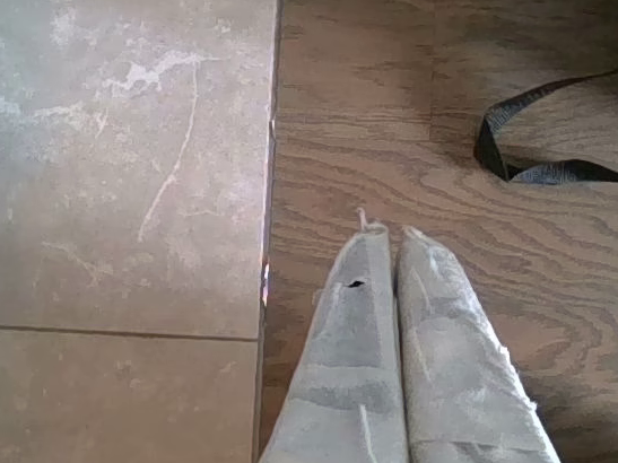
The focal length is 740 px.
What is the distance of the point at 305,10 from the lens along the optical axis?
24.33 inches

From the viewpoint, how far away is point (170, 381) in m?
0.577

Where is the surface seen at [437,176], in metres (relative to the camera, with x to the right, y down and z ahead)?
(0.107, -0.043, 0.599)

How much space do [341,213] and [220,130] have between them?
12.1 cm

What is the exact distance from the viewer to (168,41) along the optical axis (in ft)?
2.022

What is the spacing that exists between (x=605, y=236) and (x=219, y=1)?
1.223 ft

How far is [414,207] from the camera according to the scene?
1.958 ft

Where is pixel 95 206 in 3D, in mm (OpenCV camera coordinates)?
(-173, -19, 597)

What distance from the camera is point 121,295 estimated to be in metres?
0.587

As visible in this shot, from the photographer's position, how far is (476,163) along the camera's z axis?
23.61 inches

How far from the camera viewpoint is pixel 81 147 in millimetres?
604

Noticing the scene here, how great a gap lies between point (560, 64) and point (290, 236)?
265 mm

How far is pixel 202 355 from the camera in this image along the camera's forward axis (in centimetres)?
58.0

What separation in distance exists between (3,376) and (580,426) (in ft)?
1.535

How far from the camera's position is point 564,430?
57.1 centimetres

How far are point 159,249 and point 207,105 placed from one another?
125 millimetres

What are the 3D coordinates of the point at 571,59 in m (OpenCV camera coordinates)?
(0.218, -0.141, 0.607)

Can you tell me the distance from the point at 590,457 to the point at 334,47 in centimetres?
39.6
